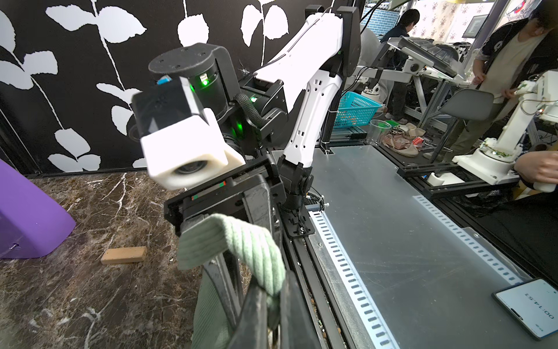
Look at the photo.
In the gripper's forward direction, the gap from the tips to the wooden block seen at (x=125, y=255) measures 8.7 inches.
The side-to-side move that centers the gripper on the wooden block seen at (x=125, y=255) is 12.0 inches to the left.
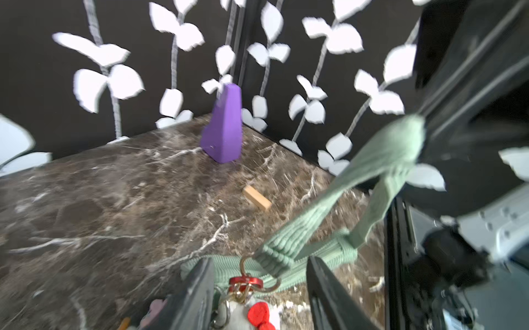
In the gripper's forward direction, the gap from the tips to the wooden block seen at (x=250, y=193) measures 12.5 inches.
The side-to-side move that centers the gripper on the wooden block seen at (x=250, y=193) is 0.9 inches to the left.
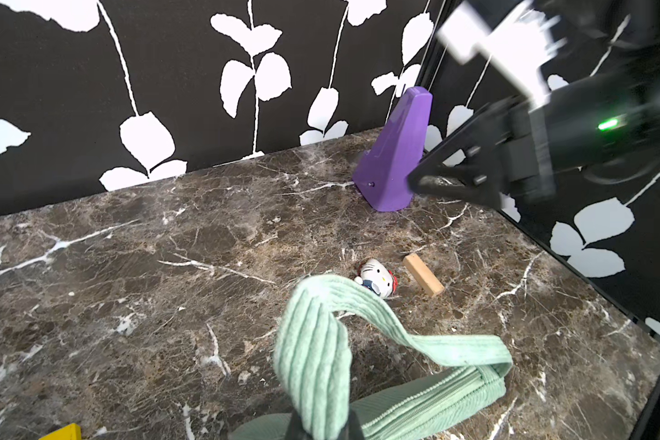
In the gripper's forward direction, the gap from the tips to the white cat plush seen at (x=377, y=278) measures 12.5 inches.
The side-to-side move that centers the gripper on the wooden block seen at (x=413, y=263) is 5.8 inches to the right.
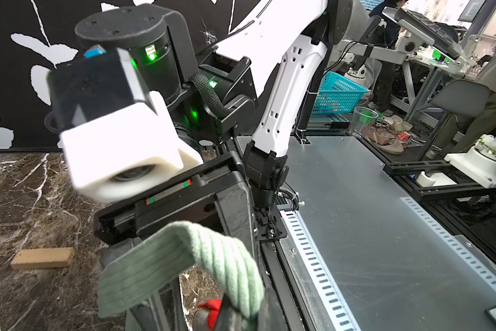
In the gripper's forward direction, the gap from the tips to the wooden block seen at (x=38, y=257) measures 8.2 inches.
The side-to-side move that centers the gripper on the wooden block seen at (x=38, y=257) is 13.1 inches to the left.
